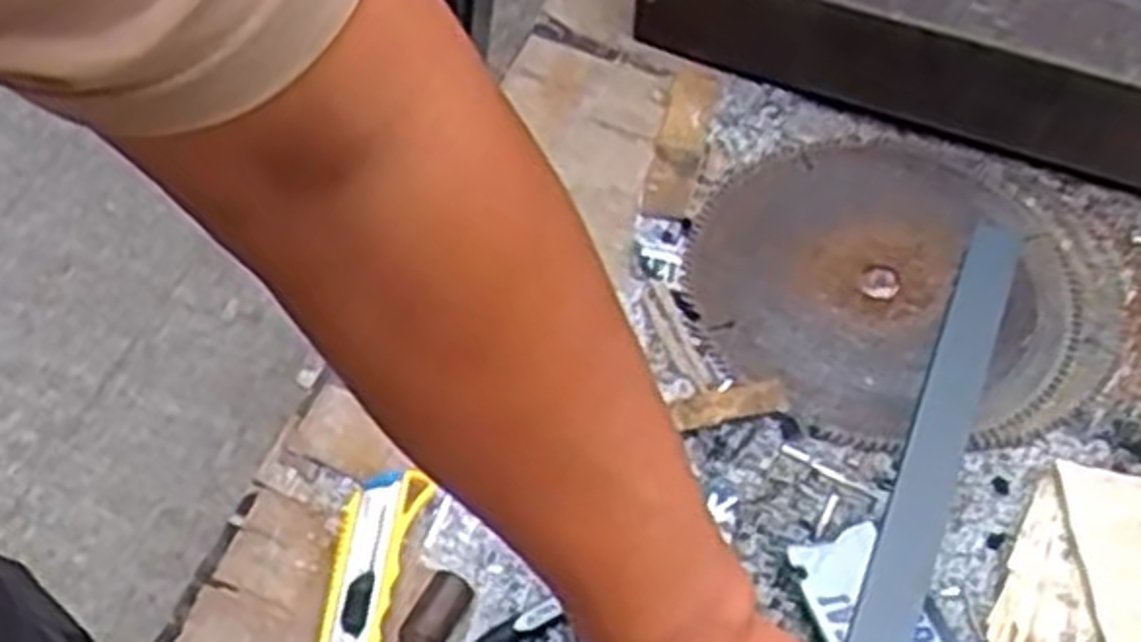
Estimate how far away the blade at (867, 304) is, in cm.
82.1
